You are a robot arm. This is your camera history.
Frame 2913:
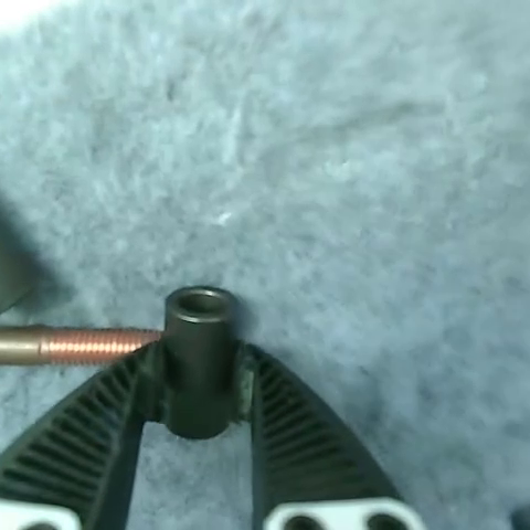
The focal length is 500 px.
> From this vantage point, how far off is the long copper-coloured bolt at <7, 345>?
Approx. 11.5 cm.
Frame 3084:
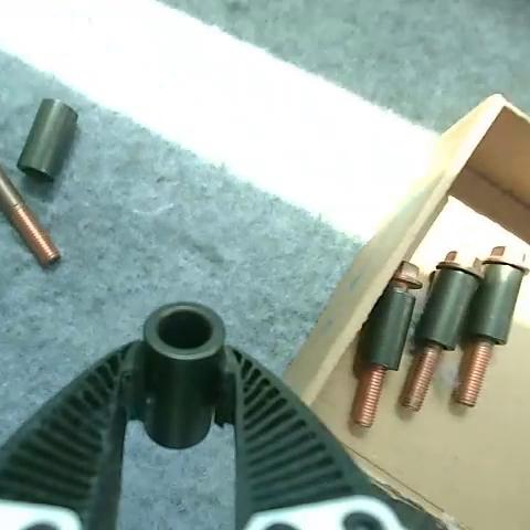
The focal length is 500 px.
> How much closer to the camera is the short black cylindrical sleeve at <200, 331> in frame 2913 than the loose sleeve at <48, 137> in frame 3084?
11.9 cm.
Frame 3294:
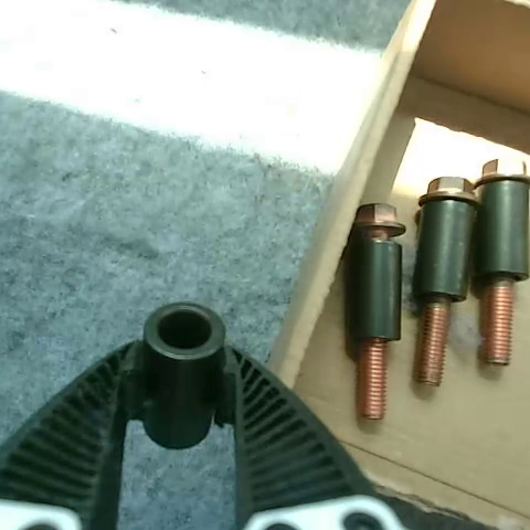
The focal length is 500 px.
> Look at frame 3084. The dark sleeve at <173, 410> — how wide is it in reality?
Approx. 1.9 cm.
